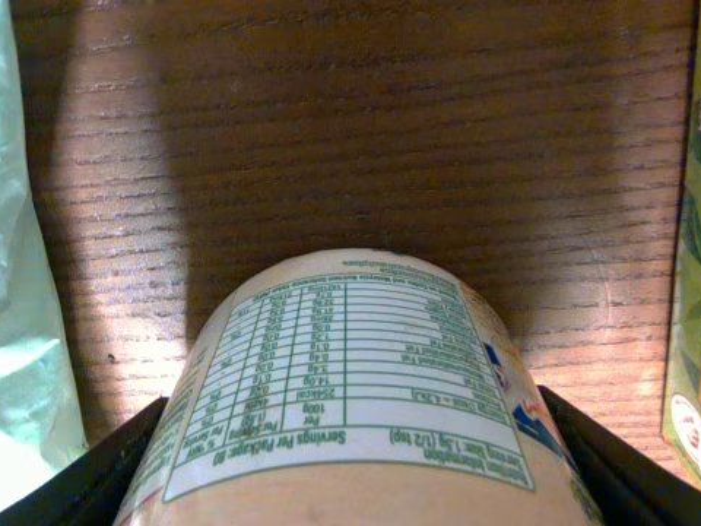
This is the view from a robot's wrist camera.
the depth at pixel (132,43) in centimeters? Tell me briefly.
About 7.4 cm.
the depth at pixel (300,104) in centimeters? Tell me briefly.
About 7.8 cm.
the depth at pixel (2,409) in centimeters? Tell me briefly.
About 7.8 cm.
